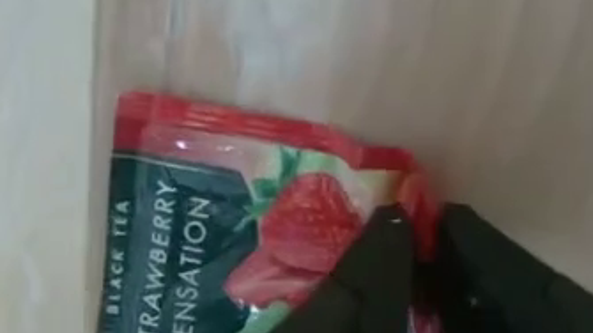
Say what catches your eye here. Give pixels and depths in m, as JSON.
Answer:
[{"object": "red sachet", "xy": [225, 220], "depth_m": 0.095}]

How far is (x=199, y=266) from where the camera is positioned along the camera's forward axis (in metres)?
0.099

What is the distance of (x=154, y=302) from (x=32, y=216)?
0.090 ft

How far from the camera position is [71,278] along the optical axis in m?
0.112

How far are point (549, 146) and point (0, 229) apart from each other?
0.096 metres

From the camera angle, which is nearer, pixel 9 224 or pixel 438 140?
pixel 438 140

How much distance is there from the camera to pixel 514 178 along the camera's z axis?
0.084 m

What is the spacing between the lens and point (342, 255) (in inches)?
3.30

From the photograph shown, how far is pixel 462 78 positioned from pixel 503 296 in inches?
1.23

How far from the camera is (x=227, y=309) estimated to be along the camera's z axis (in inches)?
3.91

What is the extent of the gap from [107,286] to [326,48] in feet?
0.185

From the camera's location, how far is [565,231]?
0.085 m

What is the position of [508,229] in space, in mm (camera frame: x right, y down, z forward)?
(33, 10, 87)

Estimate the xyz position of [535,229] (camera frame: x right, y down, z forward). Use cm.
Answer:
(3.7, 1.0, 8.6)

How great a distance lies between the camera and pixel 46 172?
0.105 m

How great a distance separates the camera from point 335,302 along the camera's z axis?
69 mm
